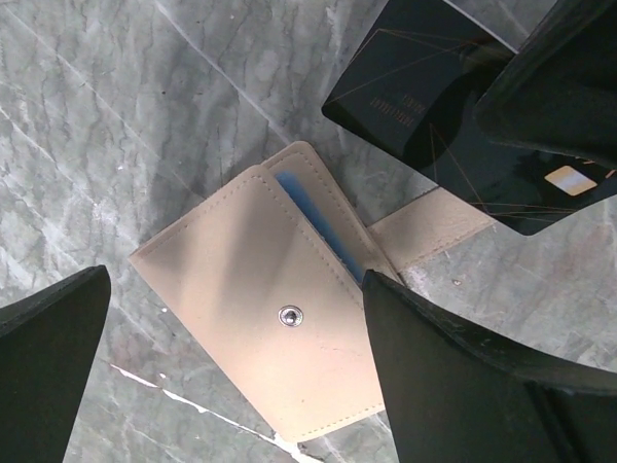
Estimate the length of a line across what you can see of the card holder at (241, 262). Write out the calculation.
Actual size ≈ 10.4 cm
Opposite edges: (214, 195), (372, 413)
Size in pixels = √((372 - 214)² + (413 - 195)²) = 269 px
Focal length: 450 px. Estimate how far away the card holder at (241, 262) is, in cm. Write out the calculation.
Distance = focal length × actual size / size in pixels = 450 × 10.4 / 269 = 17.4 cm
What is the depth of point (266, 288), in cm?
16.4
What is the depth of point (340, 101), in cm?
14.4
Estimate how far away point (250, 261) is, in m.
0.162
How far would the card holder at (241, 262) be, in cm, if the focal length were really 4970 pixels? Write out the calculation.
Distance = focal length × actual size / size in pixels = 4970 × 10.4 / 269 = 192.1 cm
